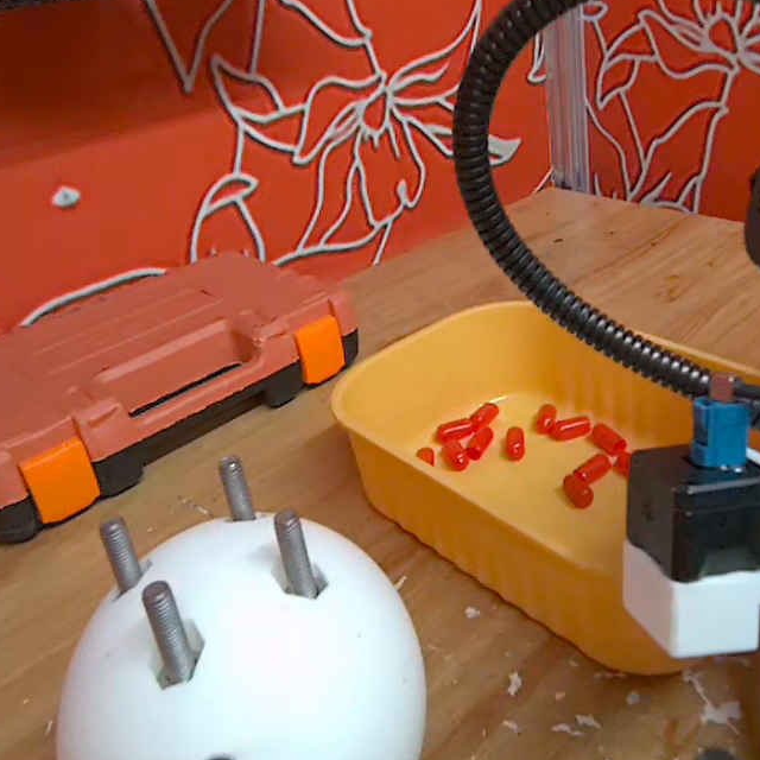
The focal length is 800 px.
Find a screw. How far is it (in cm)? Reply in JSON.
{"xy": [160, 607], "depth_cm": 21.4}
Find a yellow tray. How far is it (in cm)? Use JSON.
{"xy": [493, 513], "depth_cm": 33.5}
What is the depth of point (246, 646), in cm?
22.4
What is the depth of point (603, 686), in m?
0.332
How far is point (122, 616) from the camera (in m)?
0.236
